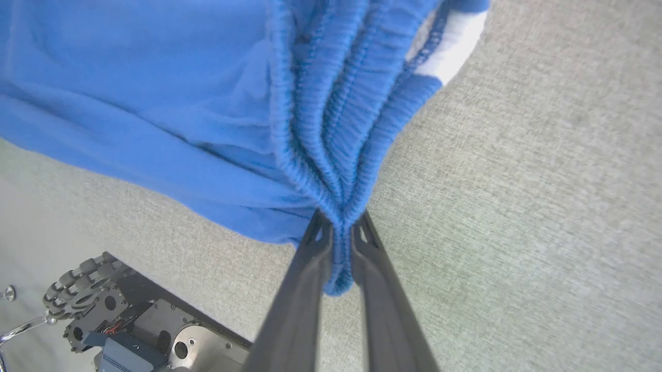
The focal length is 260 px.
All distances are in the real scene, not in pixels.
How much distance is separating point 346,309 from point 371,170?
83mm

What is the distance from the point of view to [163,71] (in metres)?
0.126

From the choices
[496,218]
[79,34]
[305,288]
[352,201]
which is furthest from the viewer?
[79,34]

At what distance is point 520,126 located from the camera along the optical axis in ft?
0.350

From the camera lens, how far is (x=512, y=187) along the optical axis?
10.9 centimetres

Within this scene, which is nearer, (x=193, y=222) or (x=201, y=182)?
(x=201, y=182)

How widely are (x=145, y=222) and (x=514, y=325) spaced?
0.693 ft

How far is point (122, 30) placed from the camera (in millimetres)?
128

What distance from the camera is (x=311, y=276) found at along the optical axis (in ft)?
0.225

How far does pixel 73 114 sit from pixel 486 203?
0.218 meters

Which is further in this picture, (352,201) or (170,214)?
(170,214)

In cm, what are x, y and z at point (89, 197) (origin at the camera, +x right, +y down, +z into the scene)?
(-16.7, 0.9, 17.1)

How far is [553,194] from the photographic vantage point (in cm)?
10.5

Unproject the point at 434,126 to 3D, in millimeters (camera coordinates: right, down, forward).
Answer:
(46, -26, 114)

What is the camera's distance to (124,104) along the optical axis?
13.3cm

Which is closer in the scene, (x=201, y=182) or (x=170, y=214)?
(x=201, y=182)

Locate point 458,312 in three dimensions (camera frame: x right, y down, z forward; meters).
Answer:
(0.060, 0.060, 0.119)

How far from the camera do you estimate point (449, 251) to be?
0.384 ft

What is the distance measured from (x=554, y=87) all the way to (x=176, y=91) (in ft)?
0.559

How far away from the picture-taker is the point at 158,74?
127 mm

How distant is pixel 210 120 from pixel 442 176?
109mm

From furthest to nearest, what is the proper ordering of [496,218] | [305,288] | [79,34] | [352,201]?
1. [79,34]
2. [496,218]
3. [352,201]
4. [305,288]

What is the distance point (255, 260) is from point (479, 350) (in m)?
0.121
